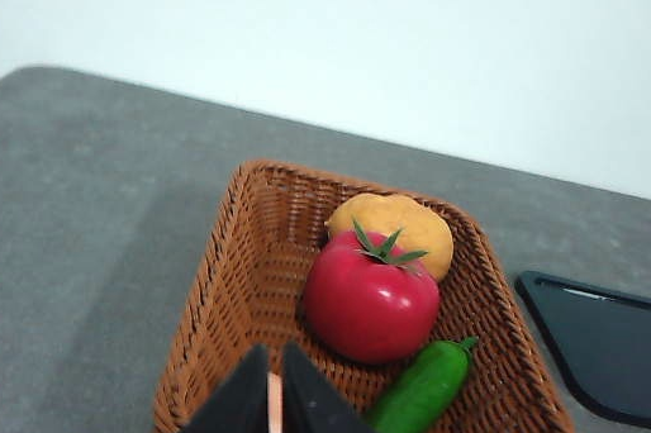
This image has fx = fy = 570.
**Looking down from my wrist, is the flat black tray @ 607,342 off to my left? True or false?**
false

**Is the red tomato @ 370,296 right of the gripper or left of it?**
right

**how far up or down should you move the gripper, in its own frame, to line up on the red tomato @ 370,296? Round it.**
down: 8 cm

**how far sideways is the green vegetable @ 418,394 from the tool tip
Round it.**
right: 8 cm

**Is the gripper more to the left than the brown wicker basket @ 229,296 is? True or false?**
false

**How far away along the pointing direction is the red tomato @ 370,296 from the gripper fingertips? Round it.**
19 cm

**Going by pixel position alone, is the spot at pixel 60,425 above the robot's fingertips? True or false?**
false

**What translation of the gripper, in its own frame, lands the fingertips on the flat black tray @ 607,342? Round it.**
right: 26 cm / down: 18 cm / forward: 29 cm

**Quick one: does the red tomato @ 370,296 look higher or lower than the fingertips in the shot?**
higher

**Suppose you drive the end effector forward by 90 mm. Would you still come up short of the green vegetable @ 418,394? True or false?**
true

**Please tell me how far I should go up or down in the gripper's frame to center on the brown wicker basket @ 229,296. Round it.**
down: 9 cm

